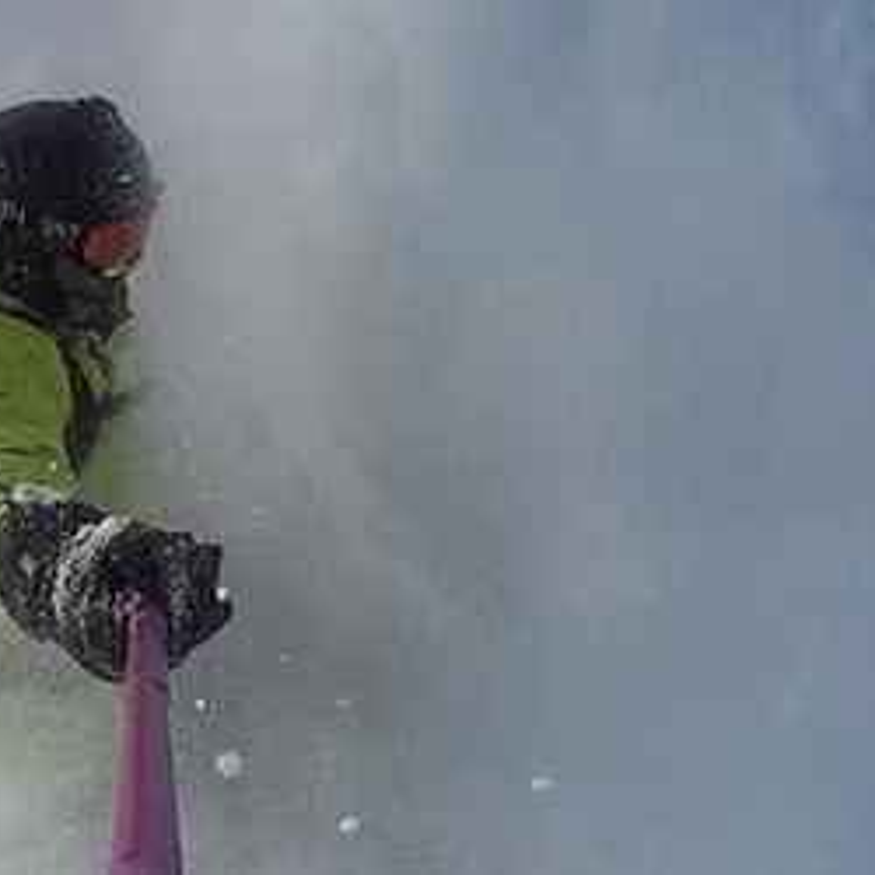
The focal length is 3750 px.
<question>what is distance of the black helmet at 57,208 to the camera
In m, please.</question>
<answer>4.22 m</answer>
<question>How much distance separates the camera from the black glove at 103,579 (m)?</question>
<answer>3.63 m</answer>
